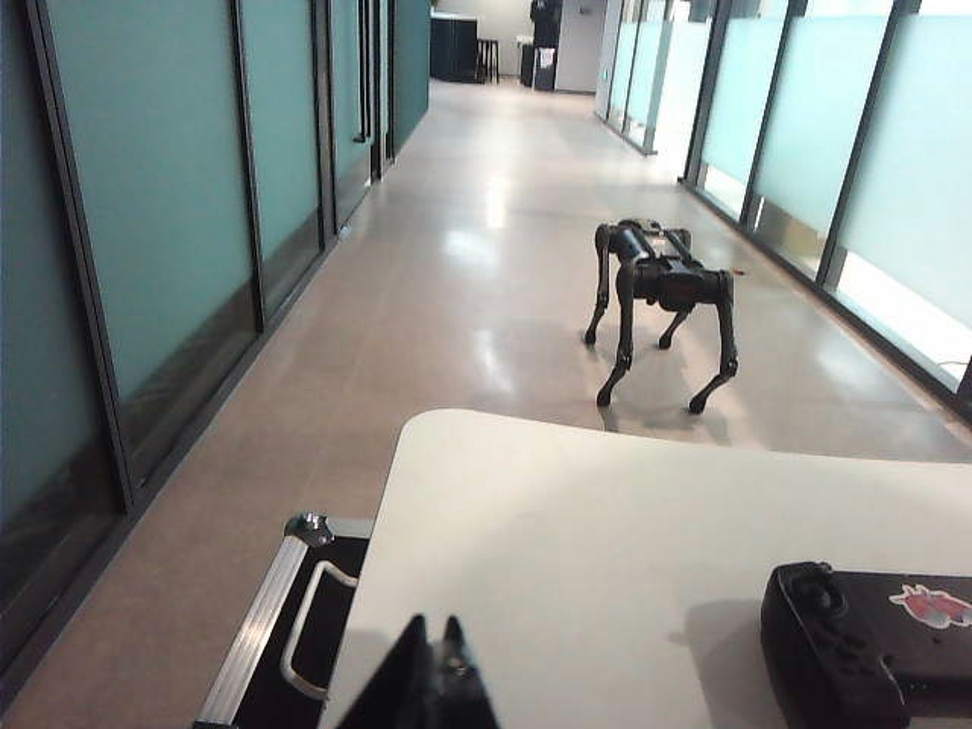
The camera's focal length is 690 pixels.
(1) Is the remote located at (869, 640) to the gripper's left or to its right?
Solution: For the remote located at (869, 640), it's right.
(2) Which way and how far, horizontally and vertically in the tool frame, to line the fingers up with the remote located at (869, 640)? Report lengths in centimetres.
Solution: Move 20.3 cm to the right and 22.5 cm down.
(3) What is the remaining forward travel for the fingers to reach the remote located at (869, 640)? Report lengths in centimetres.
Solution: Around 18.7 cm to go.
